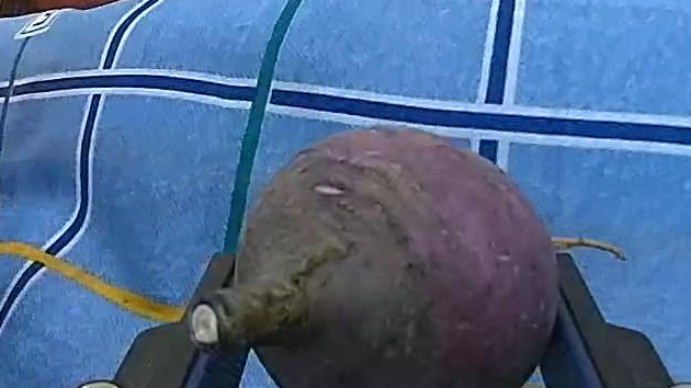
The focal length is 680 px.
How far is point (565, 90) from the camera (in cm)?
20.3
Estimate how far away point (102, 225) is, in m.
0.237
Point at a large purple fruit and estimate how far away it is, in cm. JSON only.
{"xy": [394, 282], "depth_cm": 8.4}
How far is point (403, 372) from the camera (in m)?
0.083
